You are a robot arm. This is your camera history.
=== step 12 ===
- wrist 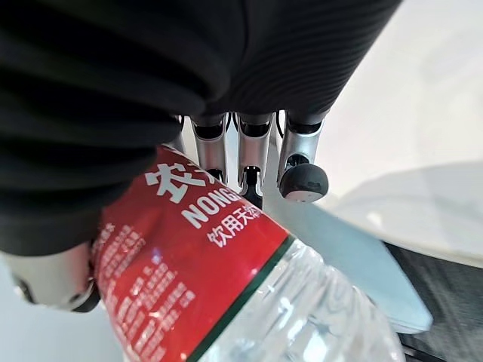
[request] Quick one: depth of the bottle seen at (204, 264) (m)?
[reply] 0.071 metres.
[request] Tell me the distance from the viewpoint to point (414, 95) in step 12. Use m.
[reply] 0.167 metres.
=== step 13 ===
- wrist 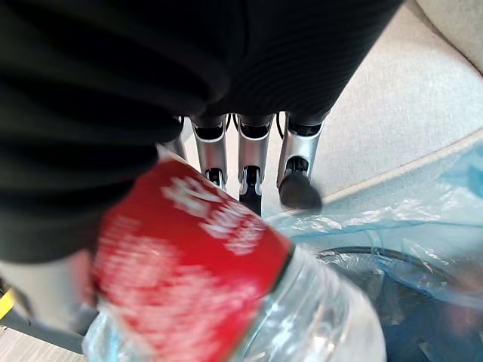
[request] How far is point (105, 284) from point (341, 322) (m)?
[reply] 0.076 metres.
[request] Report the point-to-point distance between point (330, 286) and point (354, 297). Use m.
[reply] 0.013 metres.
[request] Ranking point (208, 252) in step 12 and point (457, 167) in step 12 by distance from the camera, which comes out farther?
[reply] Point (457, 167) in step 12.
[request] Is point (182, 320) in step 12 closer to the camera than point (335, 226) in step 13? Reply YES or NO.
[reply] YES.
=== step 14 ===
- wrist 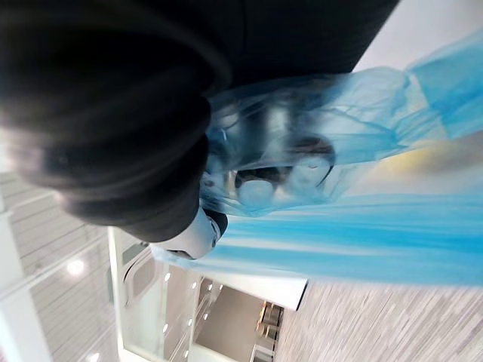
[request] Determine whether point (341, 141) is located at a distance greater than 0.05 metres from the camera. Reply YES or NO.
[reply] YES.
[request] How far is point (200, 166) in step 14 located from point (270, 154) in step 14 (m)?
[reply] 0.039 metres.
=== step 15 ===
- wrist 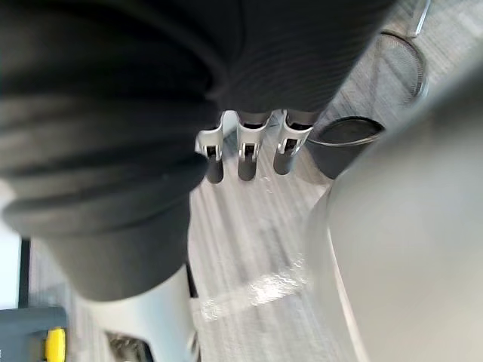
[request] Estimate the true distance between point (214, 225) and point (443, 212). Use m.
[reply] 0.639 metres.
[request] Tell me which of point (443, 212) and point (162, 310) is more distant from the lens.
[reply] Point (443, 212).
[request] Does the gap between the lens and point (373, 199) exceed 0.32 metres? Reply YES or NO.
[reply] NO.
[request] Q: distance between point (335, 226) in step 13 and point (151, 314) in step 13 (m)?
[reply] 0.168 metres.
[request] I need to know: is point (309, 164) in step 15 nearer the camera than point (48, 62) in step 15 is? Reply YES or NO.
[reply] NO.
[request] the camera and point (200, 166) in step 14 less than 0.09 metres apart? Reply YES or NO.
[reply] YES.
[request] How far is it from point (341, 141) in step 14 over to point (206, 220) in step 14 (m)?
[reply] 0.076 metres.
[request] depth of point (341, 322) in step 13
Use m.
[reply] 0.075 metres.
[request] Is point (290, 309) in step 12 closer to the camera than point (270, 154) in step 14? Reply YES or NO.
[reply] YES.
